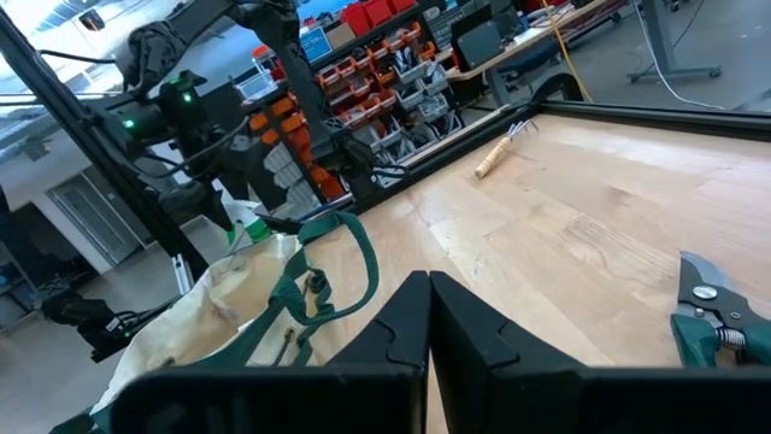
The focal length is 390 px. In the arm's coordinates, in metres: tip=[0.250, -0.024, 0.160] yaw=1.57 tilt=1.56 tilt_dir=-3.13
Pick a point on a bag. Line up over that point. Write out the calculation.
Bag: at (215, 315)
Going straight down, the gripper lands: below the image
Error right in the image ≈ -0.227 m
Error up in the image ≈ 0.206 m
Image right, in the arm's axes = (cos(yaw), sin(yaw)) = (cos(1.57), sin(1.57)) = (0.001, 1.000)
Image up, in the arm's axes = (-sin(yaw), cos(yaw)) = (-1.000, 0.001)
Move = error right · image right + error up · image up = -0.227 · (0.001, 1.000) + 0.206 · (-1.000, 0.001) = (-0.206, -0.227) m
Goal = tip + move = (0.250, -0.024) + (-0.206, -0.227) = (0.044, -0.251) m
Length of the move = √((-0.206)² + (-0.227)²) = 0.307 m
Already lined up (within 0.02 m)? 0.307 ≥ 0.02, so no
